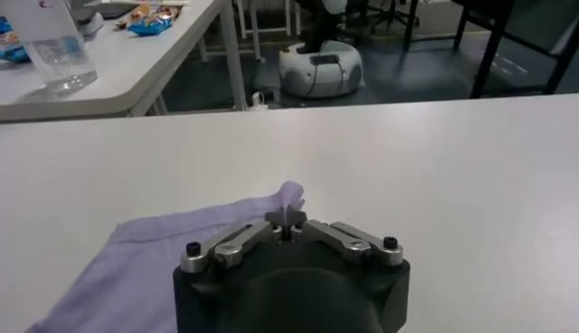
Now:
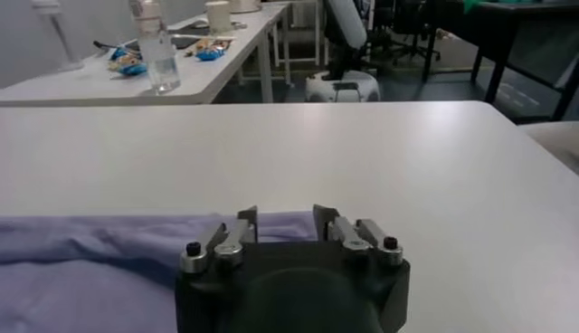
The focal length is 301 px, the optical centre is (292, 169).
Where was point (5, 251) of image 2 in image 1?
out of view
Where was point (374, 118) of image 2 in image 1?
[435, 138]
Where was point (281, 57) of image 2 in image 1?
[249, 27]
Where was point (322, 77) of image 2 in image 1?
[297, 50]
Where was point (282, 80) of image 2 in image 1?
[251, 55]
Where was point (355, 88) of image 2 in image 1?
[336, 61]
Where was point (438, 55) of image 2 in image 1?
[417, 20]
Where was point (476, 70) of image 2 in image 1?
[459, 35]
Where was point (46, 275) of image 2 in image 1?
out of view
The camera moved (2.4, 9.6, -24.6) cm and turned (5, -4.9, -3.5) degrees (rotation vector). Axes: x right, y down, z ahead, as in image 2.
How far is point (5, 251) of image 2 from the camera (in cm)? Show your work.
In image 1: out of view, so can't triangulate
Estimated depth ≈ 30.9 cm
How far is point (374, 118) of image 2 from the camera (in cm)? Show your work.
In image 1: (435, 138)
Lens distortion: small
With the camera's turn undone = (435, 138) rotated by (-5, 4.9, 3.5) degrees = (468, 174)
Parallax in x = 468 - 374 = 94 px
Pixels from centre = 468 - 292 = 176 px
Depth = (focal length · move right - pixels from centre · move ahead) / parallax = (301 · 2.4 - 176 · (-24.6)) / 94 = (722.4 - (-4329.6)) / 94 = 5052 / 94 = 53.7 cm
